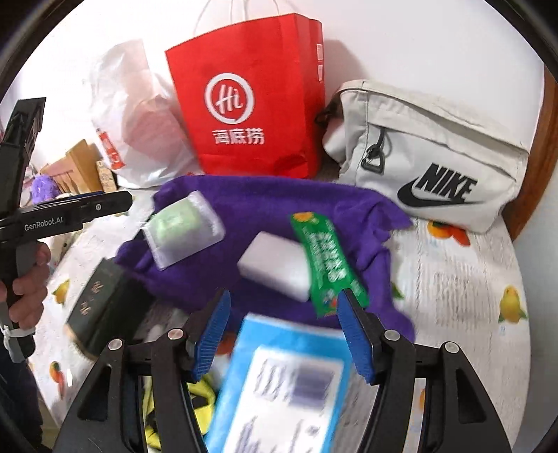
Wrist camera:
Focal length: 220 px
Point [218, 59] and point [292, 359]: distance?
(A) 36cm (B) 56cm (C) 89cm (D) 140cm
A
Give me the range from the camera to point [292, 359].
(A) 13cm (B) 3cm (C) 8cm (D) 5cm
A
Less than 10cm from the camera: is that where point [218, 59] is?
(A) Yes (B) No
B
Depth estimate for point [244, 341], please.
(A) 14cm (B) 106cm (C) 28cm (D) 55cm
A
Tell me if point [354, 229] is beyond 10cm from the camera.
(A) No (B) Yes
B
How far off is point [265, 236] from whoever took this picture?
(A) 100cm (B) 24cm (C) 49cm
B
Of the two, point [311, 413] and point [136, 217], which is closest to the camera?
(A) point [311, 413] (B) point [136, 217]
A
